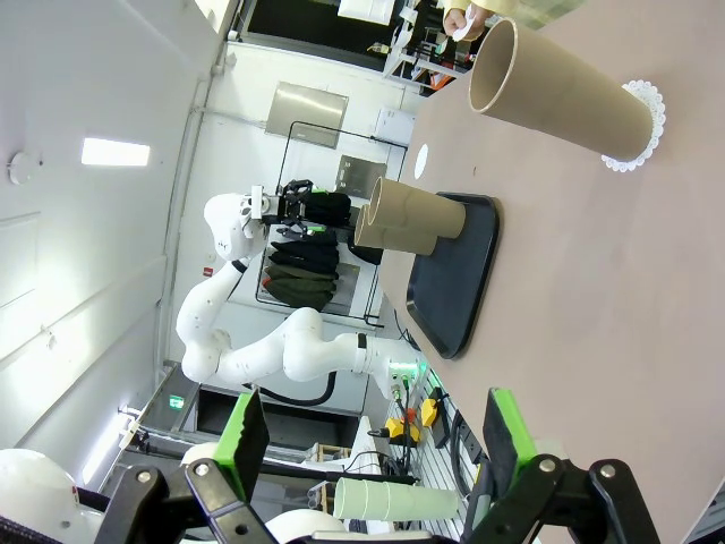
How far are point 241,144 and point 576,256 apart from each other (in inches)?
167.45

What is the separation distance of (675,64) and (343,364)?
1030 mm

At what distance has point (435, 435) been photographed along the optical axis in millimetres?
944

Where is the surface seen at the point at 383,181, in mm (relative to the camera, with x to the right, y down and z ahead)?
(29, -170, 660)

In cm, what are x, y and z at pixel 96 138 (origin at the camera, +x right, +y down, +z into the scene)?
(-178.9, -97.6, 219.8)

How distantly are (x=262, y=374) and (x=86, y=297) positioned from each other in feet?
7.508

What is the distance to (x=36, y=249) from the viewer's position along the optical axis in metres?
1.850

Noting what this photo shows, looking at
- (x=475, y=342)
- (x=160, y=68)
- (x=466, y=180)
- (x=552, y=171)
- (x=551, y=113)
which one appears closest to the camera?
(x=551, y=113)

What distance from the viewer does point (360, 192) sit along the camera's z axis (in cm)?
433.3

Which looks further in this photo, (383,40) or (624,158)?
(383,40)

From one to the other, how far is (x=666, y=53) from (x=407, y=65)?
3672 mm

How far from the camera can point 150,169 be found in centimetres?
315.4

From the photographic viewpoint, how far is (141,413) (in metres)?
3.453

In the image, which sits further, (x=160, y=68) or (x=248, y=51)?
(x=248, y=51)

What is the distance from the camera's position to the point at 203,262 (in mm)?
4299

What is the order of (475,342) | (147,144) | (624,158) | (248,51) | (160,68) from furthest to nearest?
(248,51)
(147,144)
(160,68)
(475,342)
(624,158)

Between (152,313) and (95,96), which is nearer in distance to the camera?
(95,96)

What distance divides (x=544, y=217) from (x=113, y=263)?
332.7 centimetres

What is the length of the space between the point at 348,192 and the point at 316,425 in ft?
9.711

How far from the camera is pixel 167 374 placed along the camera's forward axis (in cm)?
453.0

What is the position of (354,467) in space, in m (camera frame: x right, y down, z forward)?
(-0.041, 0.621, 1.314)

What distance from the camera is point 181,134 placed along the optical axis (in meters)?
3.615

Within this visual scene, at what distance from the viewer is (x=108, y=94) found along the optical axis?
216.1 cm
